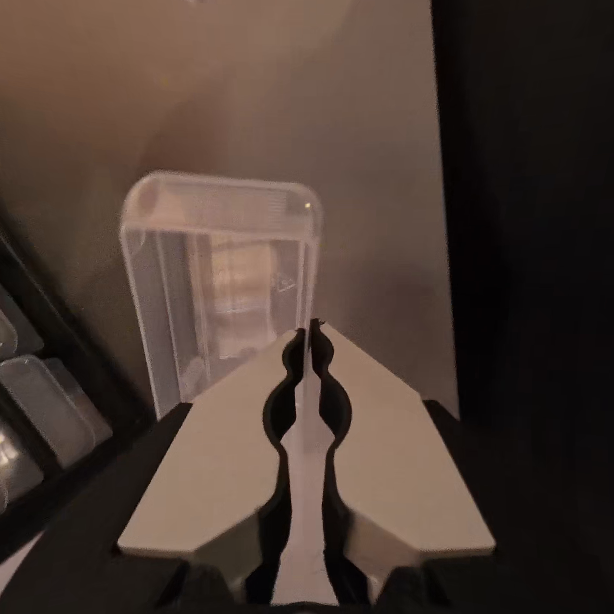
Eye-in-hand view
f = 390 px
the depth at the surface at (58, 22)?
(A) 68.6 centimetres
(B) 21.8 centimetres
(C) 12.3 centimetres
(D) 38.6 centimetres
B
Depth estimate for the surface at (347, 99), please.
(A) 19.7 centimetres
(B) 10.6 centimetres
A
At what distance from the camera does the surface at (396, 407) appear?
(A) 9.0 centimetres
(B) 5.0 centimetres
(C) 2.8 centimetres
A
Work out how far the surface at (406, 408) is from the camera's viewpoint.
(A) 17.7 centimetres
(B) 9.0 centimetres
B
